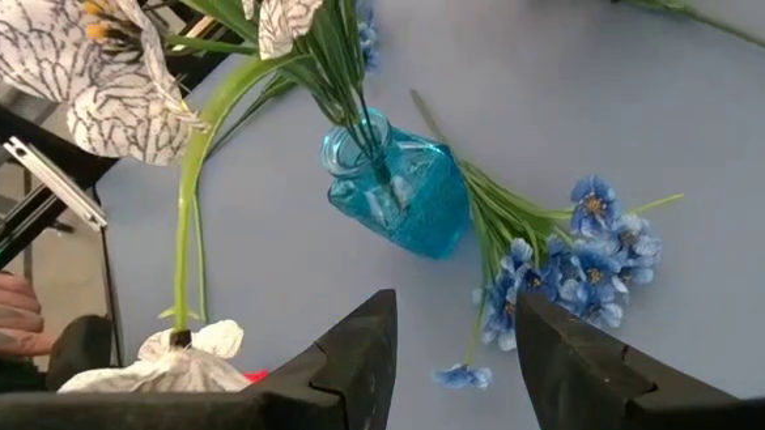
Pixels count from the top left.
How far laterally do the gripper fingers have to travel to be aligned with the thin green flower stem near (649, 207) in millimetres?
Best guess: 146 millimeters right.
Fingertips to the blue vase, what's the distance in millimetres?
It measures 162 millimeters.
What advance is still needed to bring the fingertips level with the thin green flower stem near (649, 207) in millimetres?
Roughly 179 millimeters ahead of the tips.
